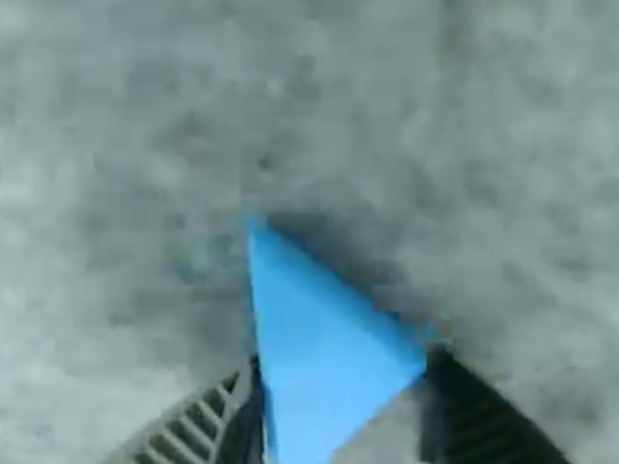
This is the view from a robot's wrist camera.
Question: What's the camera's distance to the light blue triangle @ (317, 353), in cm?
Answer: 10.6 centimeters

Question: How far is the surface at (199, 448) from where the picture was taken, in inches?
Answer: 4.0 inches

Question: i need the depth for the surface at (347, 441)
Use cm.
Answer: 12.0 centimeters

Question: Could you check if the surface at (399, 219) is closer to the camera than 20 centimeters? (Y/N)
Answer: Y

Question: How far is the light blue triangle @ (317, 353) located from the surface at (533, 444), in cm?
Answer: 3.2 centimeters

